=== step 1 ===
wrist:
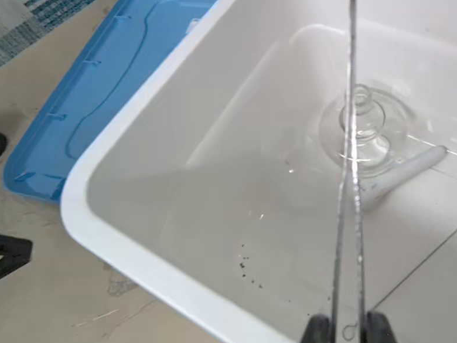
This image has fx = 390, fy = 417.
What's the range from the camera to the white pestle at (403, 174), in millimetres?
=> 336 mm.
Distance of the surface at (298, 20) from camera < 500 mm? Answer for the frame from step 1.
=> Yes.
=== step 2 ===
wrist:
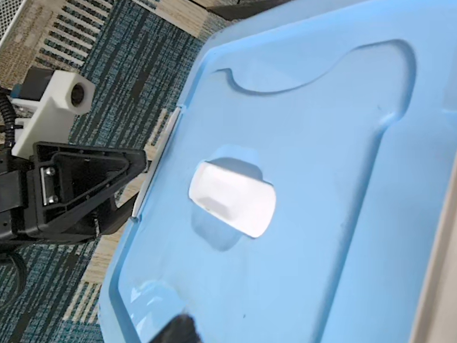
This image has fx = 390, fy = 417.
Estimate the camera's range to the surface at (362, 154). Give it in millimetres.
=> 143 mm.
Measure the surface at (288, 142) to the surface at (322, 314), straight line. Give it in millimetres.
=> 81 mm.
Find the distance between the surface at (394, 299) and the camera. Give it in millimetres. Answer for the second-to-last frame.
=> 305 mm.
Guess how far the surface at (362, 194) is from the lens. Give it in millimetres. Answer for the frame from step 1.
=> 330 mm.
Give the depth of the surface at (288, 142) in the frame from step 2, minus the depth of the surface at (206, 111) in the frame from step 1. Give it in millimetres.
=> -86 mm.
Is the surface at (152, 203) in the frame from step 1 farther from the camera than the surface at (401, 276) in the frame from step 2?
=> Yes.
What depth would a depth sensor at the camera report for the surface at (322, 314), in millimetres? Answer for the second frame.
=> 145 mm.
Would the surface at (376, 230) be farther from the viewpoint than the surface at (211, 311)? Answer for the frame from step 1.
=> Yes.
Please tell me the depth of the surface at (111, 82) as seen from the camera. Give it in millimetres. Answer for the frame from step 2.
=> 779 mm.
